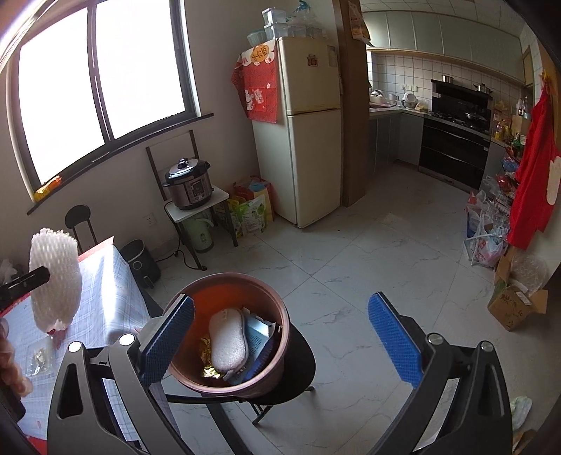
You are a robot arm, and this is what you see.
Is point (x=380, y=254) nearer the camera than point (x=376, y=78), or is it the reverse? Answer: point (x=380, y=254)
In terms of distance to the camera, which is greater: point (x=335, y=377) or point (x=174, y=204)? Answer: point (x=174, y=204)
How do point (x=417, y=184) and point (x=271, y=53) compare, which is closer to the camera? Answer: point (x=271, y=53)
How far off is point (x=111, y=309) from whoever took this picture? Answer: 0.32 metres
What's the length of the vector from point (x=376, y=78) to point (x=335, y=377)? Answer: 3.71 metres
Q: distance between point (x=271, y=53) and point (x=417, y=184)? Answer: 2.08 metres
